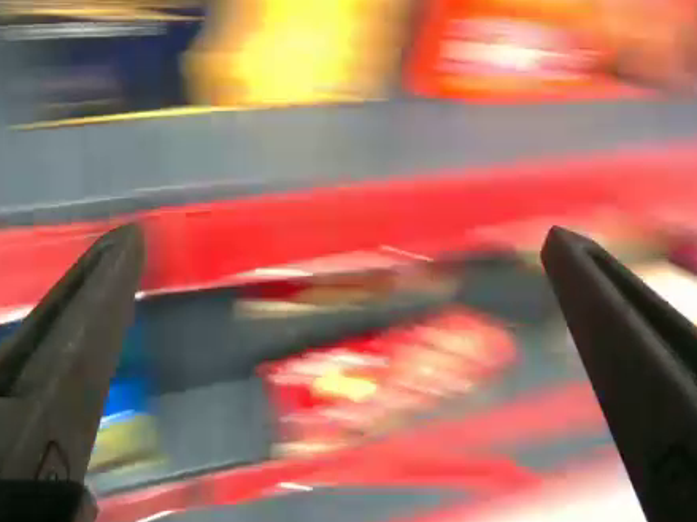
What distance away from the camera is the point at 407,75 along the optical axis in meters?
0.285

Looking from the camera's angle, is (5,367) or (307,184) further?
(307,184)

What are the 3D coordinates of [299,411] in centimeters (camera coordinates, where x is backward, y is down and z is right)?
(-50.7, 14.8, -4.9)

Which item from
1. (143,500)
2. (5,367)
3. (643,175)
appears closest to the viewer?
(5,367)

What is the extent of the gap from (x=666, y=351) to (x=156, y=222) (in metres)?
0.186

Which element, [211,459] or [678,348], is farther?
[211,459]

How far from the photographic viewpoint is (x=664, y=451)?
8.6 cm

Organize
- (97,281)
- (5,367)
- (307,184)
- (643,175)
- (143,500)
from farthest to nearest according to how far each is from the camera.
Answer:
1. (143,500)
2. (643,175)
3. (307,184)
4. (97,281)
5. (5,367)

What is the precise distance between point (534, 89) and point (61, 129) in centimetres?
25.4

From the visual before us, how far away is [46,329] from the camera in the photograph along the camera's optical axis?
8.5 cm

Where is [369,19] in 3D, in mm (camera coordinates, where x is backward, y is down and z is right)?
(-258, -121, 10)

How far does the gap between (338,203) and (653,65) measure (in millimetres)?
223

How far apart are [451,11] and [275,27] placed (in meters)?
0.089

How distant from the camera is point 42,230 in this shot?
7.86 inches

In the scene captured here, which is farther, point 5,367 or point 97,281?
point 97,281

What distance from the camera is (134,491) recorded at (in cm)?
50.1

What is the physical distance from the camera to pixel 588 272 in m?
0.110

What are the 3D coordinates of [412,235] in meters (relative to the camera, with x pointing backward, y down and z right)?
(-0.261, -0.013, 0.031)

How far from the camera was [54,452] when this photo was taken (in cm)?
7.5

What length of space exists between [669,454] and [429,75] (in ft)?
0.773

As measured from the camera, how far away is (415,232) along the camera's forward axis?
26.1 cm

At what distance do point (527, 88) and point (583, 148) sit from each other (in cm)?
4.8

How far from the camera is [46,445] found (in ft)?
0.238
